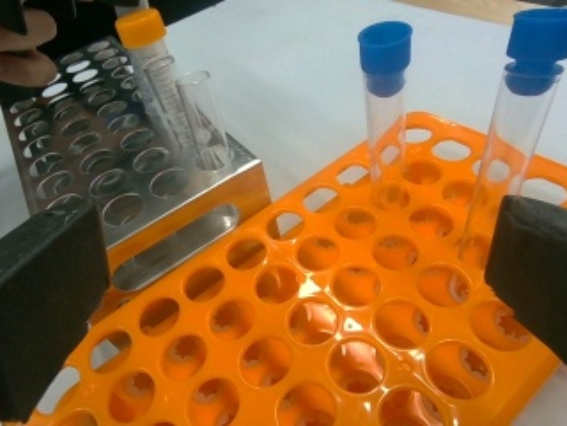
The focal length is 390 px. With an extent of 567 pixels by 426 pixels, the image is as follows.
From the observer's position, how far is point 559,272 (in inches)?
2.69

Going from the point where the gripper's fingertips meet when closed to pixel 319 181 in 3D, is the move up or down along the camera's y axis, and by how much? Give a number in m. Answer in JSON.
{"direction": "up", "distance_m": 0.022}

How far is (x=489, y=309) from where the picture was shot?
0.453 ft

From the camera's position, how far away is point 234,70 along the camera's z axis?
0.396 m

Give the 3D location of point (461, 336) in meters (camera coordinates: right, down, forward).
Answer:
(0.060, 0.041, 0.131)

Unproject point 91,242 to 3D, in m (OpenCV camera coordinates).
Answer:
(-0.040, 0.006, 0.079)

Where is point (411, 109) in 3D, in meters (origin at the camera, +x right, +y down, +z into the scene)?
(0.100, -0.081, 0.303)

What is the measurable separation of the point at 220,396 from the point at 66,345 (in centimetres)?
7.6

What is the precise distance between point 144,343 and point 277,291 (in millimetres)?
56

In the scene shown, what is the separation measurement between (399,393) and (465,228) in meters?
0.070

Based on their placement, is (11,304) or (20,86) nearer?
(11,304)

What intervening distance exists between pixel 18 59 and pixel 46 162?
0.079m

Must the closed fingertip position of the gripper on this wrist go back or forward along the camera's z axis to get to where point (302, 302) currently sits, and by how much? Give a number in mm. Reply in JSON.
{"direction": "forward", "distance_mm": 37}

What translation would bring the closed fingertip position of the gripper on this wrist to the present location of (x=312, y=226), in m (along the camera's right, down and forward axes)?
(0.009, 0.000, 0.062)

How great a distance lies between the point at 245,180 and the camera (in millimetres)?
176

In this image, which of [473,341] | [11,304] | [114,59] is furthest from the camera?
[114,59]

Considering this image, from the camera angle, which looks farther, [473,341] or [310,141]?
[310,141]

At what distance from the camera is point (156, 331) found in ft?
0.516

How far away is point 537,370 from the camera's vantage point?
0.121m

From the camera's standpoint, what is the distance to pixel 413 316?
0.142 metres

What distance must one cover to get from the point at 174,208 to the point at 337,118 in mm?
190

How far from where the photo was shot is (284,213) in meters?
0.185

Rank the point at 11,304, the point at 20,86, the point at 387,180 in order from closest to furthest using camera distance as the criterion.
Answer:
the point at 11,304, the point at 387,180, the point at 20,86

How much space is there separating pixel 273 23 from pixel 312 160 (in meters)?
0.269

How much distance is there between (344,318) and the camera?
0.142 meters

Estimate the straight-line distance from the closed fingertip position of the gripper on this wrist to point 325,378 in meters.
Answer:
0.052
